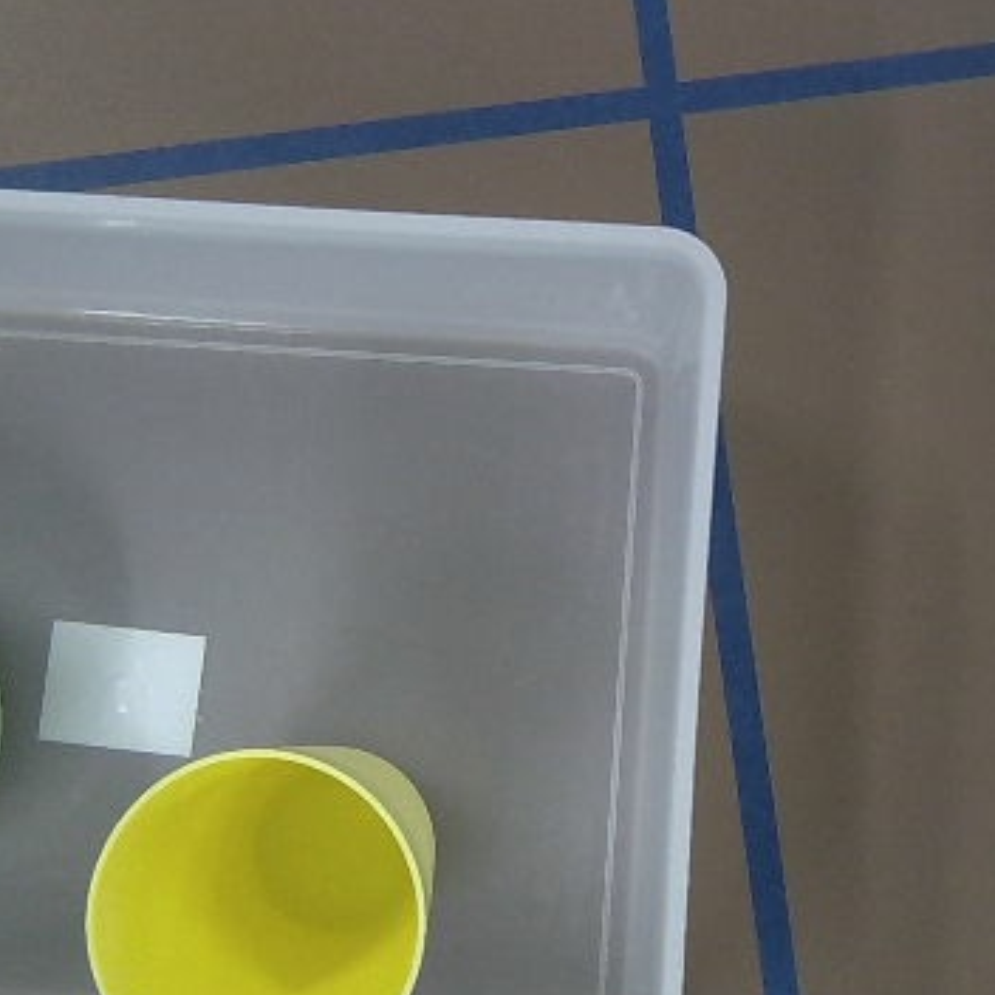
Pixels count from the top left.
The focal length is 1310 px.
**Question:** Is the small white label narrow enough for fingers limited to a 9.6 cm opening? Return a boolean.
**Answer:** True

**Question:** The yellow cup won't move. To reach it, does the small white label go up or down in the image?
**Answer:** Down.

